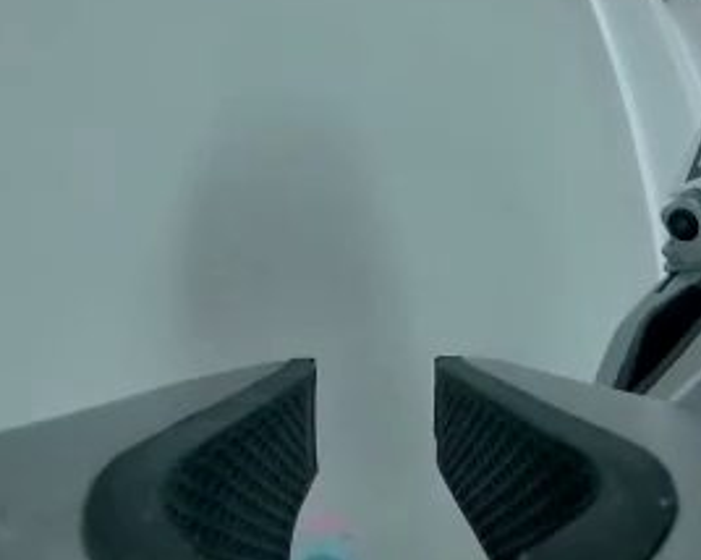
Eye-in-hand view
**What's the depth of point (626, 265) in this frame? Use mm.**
727 mm from the camera.

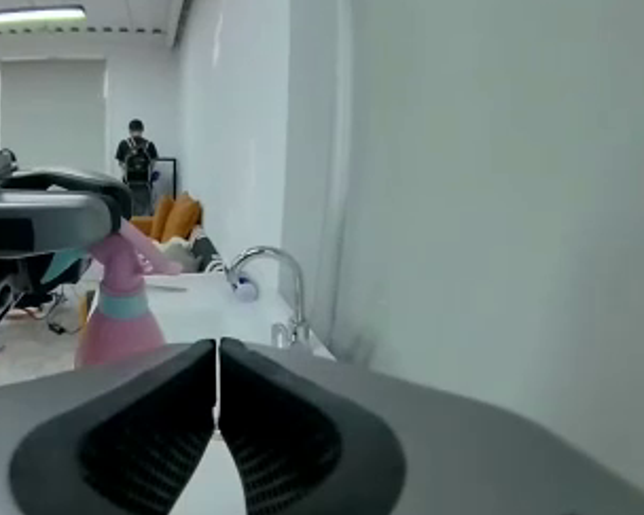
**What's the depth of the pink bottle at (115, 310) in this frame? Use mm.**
186 mm from the camera.

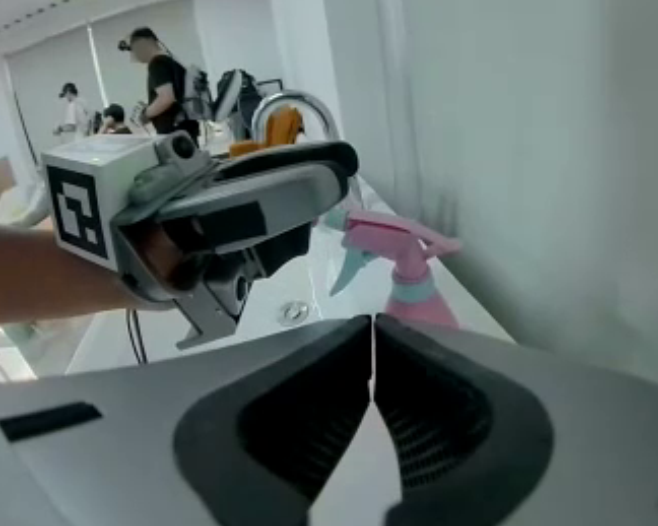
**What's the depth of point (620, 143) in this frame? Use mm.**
217 mm from the camera.

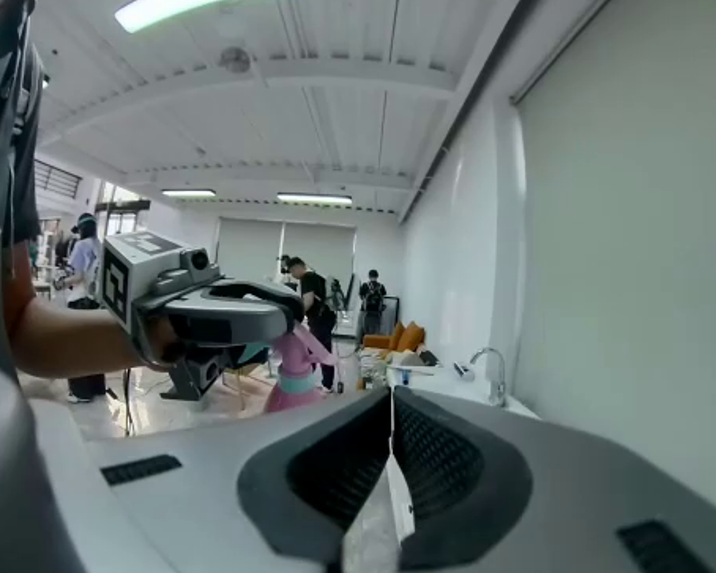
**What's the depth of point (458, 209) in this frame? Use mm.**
1677 mm from the camera.

